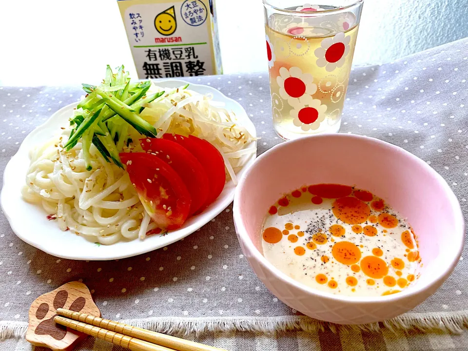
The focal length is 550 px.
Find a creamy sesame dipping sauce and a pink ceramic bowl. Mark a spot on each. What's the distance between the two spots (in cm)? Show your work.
Creamy sesame dipping sauce: pixel (341, 241), depth ≈ 35.3 cm
Pink ceramic bowl: pixel (370, 177), depth ≈ 38.2 cm
Offset across the image ≈ 4.8 cm
Depth offset = 38.2 - 35.3 = 2.9 cm
Straight-line distance = sqrt(offset across the image^2 + depth offset^2) = sqrt(4.8^2 + 2.9^2) = 5.6 cm
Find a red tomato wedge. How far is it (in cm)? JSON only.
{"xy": [206, 162], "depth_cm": 42.4}
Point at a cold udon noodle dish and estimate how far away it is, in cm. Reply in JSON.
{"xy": [121, 158], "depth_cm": 42.8}
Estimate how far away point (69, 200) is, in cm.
44.5
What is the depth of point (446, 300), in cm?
36.0
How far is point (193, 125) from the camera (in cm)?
45.9
